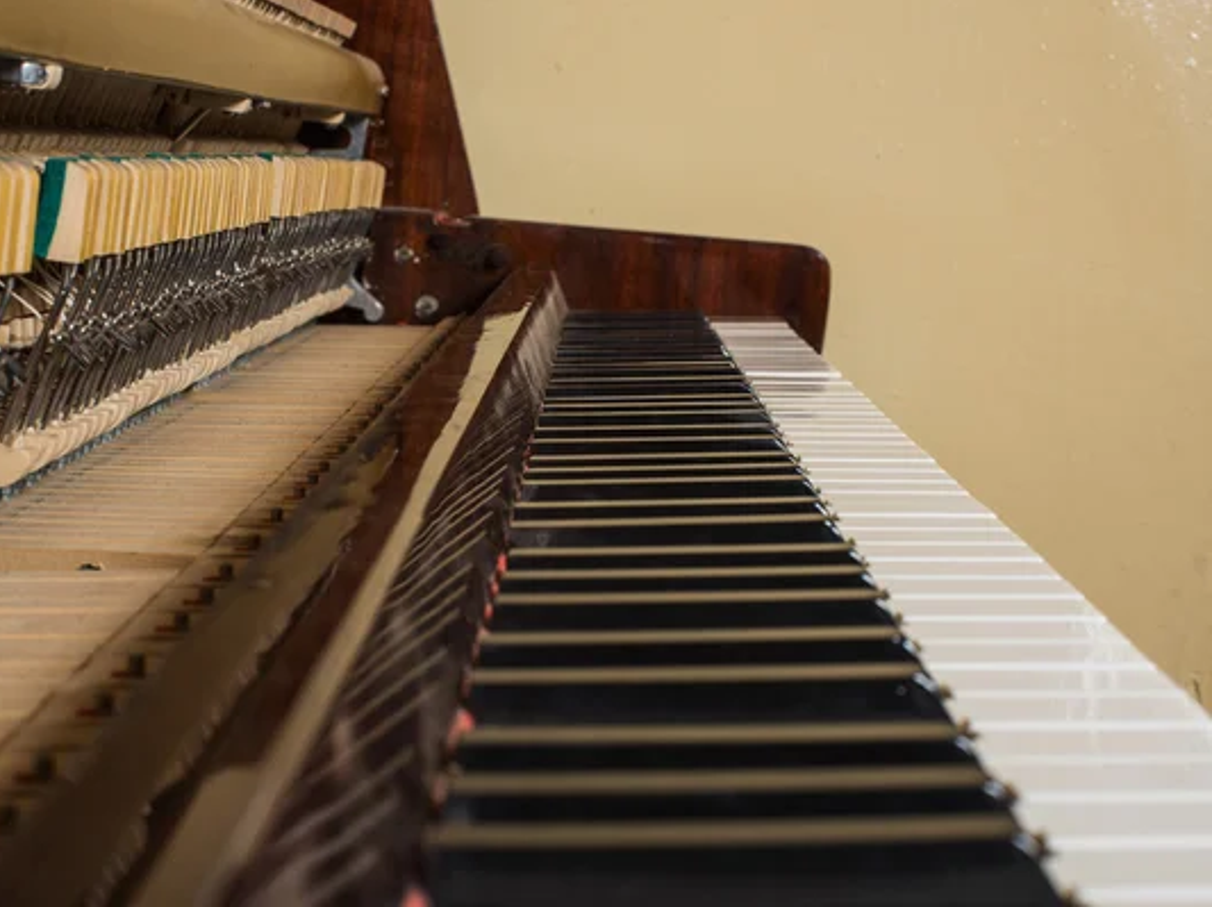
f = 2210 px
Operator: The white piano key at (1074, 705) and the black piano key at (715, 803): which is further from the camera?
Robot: The white piano key
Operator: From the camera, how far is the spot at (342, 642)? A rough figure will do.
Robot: 442 millimeters
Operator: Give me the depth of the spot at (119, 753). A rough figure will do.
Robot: 410 millimeters
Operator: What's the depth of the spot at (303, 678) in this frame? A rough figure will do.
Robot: 423 millimeters
